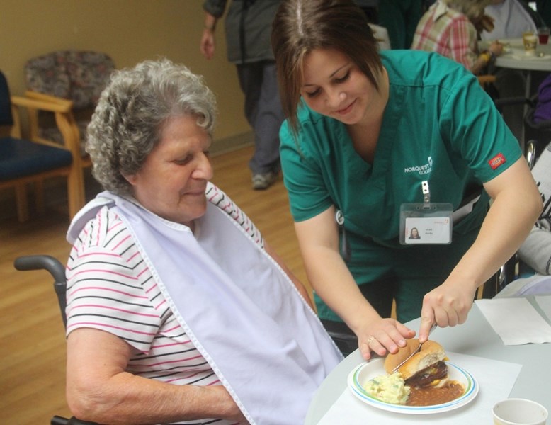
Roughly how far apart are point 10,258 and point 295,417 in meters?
2.89

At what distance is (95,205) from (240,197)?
336 centimetres

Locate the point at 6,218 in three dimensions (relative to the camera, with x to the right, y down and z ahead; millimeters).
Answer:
(-1667, 37, 4727)

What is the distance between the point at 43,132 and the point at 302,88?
3.40 meters

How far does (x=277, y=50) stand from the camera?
5.32 feet

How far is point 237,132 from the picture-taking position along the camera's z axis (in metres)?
6.31

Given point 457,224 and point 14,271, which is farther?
point 14,271

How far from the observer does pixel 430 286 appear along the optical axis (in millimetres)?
2033

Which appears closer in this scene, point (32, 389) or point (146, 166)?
point (146, 166)

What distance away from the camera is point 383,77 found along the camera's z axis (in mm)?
1727

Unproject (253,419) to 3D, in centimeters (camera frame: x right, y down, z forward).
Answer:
(-4, 41, 152)

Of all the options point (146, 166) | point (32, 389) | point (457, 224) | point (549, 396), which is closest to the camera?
point (549, 396)

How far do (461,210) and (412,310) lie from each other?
32cm

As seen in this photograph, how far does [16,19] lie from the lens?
4699 mm

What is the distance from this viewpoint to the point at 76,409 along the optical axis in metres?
1.39

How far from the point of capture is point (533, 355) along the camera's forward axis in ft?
4.73

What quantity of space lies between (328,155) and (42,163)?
2.76 m

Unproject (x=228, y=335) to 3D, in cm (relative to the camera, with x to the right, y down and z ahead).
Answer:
(-10, 25, 156)

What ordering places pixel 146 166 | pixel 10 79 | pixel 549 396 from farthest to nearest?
pixel 10 79 > pixel 146 166 > pixel 549 396

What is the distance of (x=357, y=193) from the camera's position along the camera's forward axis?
1.84m

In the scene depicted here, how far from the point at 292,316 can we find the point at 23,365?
1646 millimetres

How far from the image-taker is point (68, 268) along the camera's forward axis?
5.00 ft

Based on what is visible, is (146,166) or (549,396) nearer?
(549,396)
